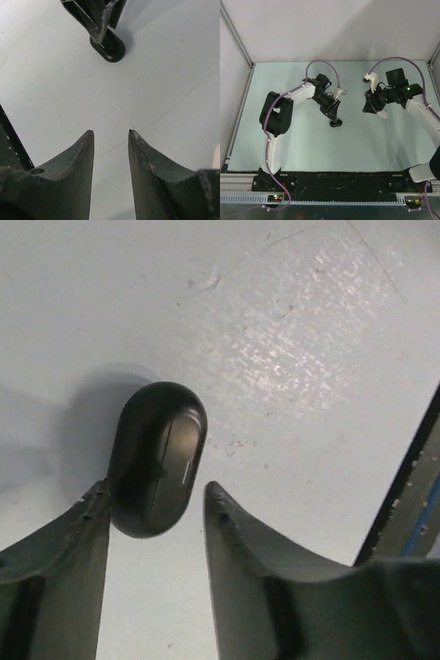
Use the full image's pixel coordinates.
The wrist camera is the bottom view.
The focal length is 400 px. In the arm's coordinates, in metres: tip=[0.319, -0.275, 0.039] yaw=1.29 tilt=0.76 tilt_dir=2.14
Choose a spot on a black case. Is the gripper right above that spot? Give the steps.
Black case: at (156, 454)
Going straight down, the gripper lands at: (152, 486)
Gap right in the picture ≈ 0.002 m
Gap up in the picture ≈ 0.013 m
Picture right, in the arm's axes = (cos(yaw), sin(yaw)) = (cos(1.29), sin(1.29)) = (0.277, 0.961)
Picture up, in the arm's axes = (-sin(yaw), cos(yaw)) = (-0.961, 0.277)
Move = gap right · picture right + gap up · picture up = 0.002 · (0.277, 0.961) + 0.013 · (-0.961, 0.277) = (-0.012, 0.006) m
Goal = tip + move = (0.319, -0.275) + (-0.012, 0.006) = (0.307, -0.269) m
Length of the move = √((-0.012)² + 0.006²) = 0.013 m
Lined up (within 0.02 m)? 0.013 < 0.02, so yes
